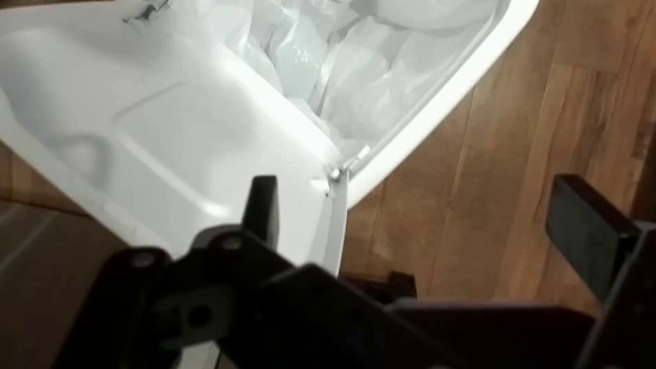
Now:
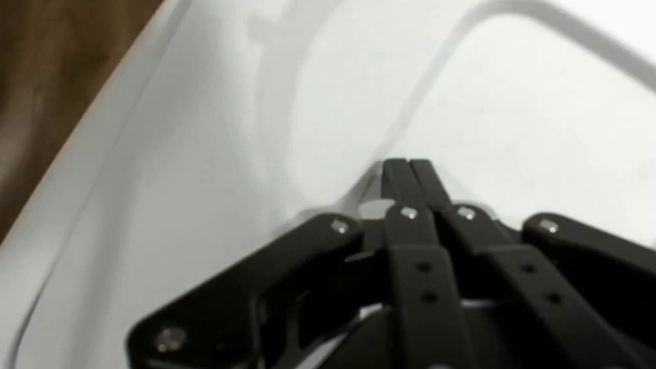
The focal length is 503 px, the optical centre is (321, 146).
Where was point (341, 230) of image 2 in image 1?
on the gripper
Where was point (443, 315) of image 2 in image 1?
on the gripper
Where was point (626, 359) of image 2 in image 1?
on the gripper
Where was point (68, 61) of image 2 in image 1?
out of view
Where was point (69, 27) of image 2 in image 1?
out of view
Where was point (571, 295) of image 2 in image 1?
on the gripper
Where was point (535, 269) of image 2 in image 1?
on the gripper
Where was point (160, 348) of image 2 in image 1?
on the gripper
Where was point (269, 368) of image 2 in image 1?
on the gripper
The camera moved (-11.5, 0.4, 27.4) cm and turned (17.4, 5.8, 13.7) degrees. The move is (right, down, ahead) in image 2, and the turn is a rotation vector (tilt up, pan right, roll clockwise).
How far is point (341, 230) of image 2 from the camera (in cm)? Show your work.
In image 1: it moves with the camera, so can't triangulate
Estimated depth ≈ 11.9 cm
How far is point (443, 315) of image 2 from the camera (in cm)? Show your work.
In image 1: it moves with the camera, so can't triangulate
Estimated depth ≈ 8.4 cm
